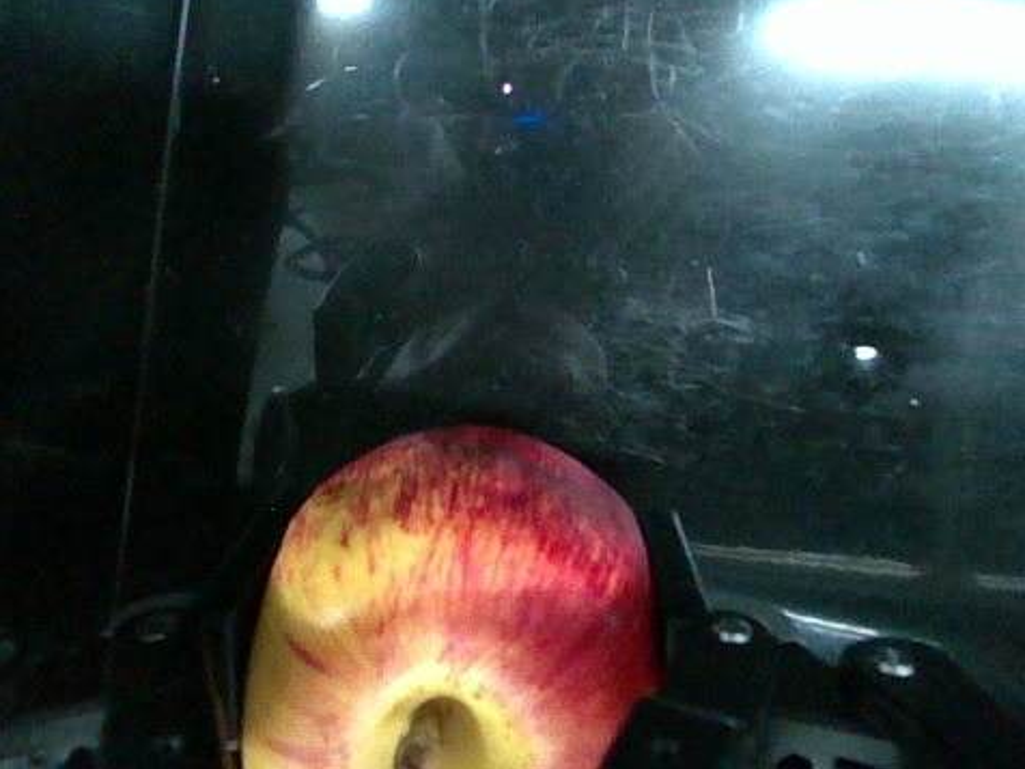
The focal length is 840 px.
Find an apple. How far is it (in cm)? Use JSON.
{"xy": [457, 621], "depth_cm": 11.5}
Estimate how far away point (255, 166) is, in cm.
16.9
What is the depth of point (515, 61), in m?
0.163
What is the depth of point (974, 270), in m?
0.166
